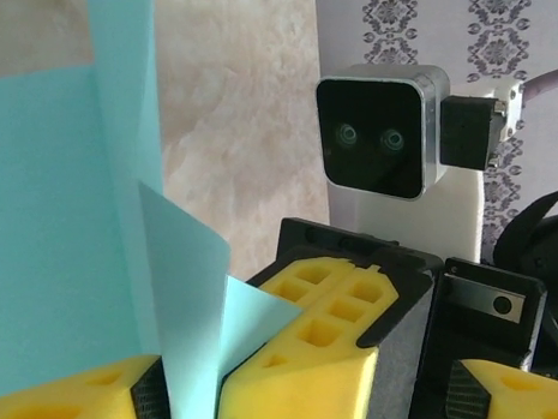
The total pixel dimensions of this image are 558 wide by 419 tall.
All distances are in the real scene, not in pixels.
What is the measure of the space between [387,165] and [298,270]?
4.8cm

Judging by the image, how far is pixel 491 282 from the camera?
6.17 inches

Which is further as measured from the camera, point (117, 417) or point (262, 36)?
point (262, 36)

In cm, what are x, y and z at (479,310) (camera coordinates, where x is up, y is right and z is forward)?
(-3.5, 6.9, 15.9)

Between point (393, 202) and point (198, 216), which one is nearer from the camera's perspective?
point (393, 202)

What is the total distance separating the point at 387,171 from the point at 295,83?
36.0 cm

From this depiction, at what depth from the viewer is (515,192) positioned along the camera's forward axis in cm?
60.0

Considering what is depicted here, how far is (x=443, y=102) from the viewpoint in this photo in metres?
0.150

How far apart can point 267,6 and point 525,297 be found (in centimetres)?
36.6

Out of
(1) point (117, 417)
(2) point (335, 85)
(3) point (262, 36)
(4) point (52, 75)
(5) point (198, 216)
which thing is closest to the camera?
(1) point (117, 417)

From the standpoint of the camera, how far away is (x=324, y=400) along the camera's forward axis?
0.372 ft

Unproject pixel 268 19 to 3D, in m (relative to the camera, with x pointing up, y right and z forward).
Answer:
(0.174, -0.009, 0.433)

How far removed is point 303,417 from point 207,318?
0.037 m

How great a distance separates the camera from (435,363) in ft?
0.532

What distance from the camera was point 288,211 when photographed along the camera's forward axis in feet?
1.623

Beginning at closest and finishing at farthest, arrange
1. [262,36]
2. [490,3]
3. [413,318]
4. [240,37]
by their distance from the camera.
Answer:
1. [413,318]
2. [240,37]
3. [262,36]
4. [490,3]

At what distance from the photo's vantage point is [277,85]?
1.502 ft

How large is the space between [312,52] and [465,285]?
440 millimetres

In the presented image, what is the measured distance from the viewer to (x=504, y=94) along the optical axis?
0.519 feet

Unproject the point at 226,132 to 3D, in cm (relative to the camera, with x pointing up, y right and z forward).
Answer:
(6.0, -4.0, 37.1)

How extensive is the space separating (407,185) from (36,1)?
0.594ft

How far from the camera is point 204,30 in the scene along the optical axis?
1.106 ft

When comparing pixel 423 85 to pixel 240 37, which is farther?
pixel 240 37
